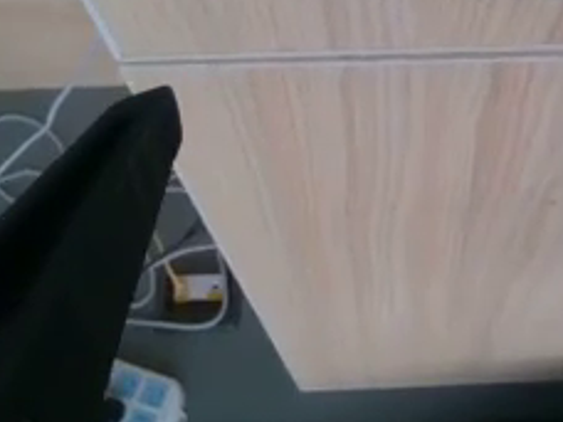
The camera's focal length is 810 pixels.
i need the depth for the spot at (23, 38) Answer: around 108.6 cm
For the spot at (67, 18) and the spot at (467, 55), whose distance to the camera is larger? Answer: the spot at (67, 18)
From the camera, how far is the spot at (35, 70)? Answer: around 114.8 cm
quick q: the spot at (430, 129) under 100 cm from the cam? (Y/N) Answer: Y
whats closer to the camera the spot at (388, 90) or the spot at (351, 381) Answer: the spot at (388, 90)
